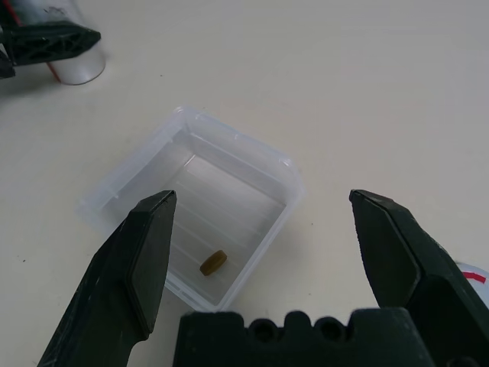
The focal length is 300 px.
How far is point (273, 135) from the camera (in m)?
0.270
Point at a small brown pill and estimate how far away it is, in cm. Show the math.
Location: (212, 262)
Edges: (203, 274), (224, 252)
Size in pixels = √((224 - 203)² + (274 - 252)²) = 30 px
Real size ≈ 2.0 cm
Depth = focal length · real size / size in pixels = 300 · 2.0 / 30 = 20.0 cm
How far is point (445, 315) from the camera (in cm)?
7.3
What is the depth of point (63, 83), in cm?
33.5
